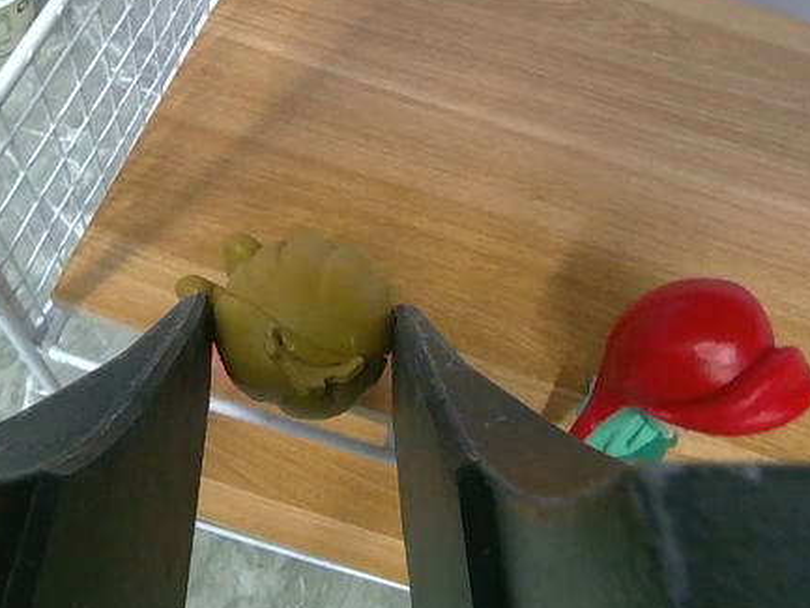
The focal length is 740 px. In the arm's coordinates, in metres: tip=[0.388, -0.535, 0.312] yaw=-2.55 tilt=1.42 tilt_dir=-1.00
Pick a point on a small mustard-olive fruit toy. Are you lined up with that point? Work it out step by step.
Small mustard-olive fruit toy: at (303, 307)
Going straight down, the gripper lands at: (307, 320)
Gap right in the image ≈ -0.002 m
Gap up in the image ≈ -0.002 m
Image right, in the arm's axes = (cos(yaw), sin(yaw)) = (cos(-2.55), sin(-2.55)) = (-0.830, -0.558)
Image up, in the arm's axes = (-sin(yaw), cos(yaw)) = (0.558, -0.830)
Move = gap right × image right + gap up × image up = -0.002 × (-0.830, -0.558) + (-0.002) × (0.558, -0.830) = (0.001, 0.003) m
Target = tip + move = (0.388, -0.535) + (0.001, 0.003) = (0.389, -0.532) m
Length of the move = √(0.001² + 0.003²) = 0.003 m
Lined up (within 0.02 m)? 0.003 < 0.02, so yes
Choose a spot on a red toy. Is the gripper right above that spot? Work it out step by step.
Red toy: at (694, 358)
Going straight down, the gripper lands at: (307, 320)
Gap right in the image ≈ 0.077 m
Gap up in the image ≈ -0.007 m
Image right, in the arm's axes = (cos(yaw), sin(yaw)) = (cos(-2.55), sin(-2.55)) = (-0.830, -0.558)
Image up, in the arm's axes = (-sin(yaw), cos(yaw)) = (0.558, -0.830)
Move = gap right × image right + gap up × image up = 0.077 × (-0.830, -0.558) + (-0.007) × (0.558, -0.830) = (-0.068, -0.037) m
Target = tip + move = (0.388, -0.535) + (-0.068, -0.037) = (0.320, -0.572) m
Length of the move = √((-0.068)² + (-0.037)²) = 0.077 m
Lined up (within 0.02 m)? 0.077 ≥ 0.02, so no
